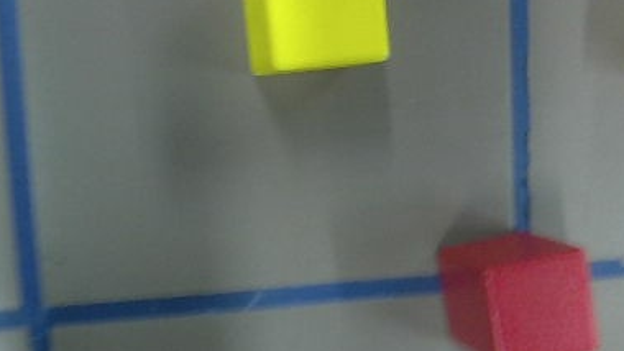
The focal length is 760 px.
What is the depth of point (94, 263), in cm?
40.1
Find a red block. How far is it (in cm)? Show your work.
Position in the image: (518, 292)
Edges: (447, 313), (589, 289)
Size in the image = √((589 - 447)² + (313 - 289)²) = 144 px
True size ≈ 6.9 cm
Depth = focal length × true size / size in the image = 760 × 6.9 / 144 = 36.4 cm
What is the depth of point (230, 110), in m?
0.399
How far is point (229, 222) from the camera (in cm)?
40.4
